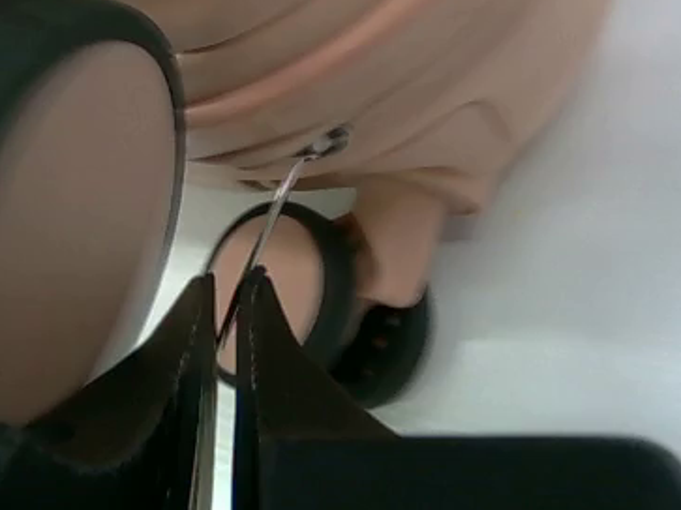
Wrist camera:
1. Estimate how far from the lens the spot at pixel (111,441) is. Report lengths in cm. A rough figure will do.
Around 7 centimetres
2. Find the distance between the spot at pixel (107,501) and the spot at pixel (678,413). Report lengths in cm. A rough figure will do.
Around 19 centimetres
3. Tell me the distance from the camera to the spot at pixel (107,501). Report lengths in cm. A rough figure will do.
Around 4 centimetres
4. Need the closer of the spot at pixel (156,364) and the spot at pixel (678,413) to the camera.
The spot at pixel (156,364)
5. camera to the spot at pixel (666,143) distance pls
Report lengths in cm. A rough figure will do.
Around 22 centimetres
